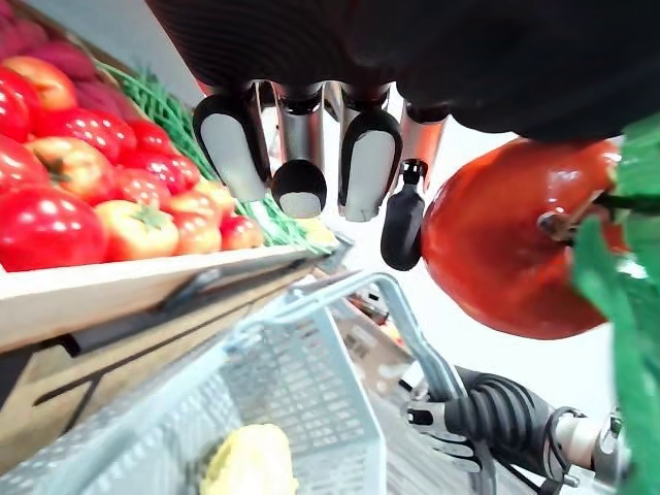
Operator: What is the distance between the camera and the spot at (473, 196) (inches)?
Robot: 3.7 inches
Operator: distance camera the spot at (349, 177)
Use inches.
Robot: 3.9 inches
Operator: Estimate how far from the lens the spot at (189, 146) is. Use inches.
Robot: 18.6 inches
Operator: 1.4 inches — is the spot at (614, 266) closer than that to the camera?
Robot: no
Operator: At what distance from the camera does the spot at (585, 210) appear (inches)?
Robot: 3.0 inches
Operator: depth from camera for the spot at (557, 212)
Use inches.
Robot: 3.1 inches
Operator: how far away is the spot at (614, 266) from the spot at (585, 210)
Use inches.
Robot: 0.6 inches
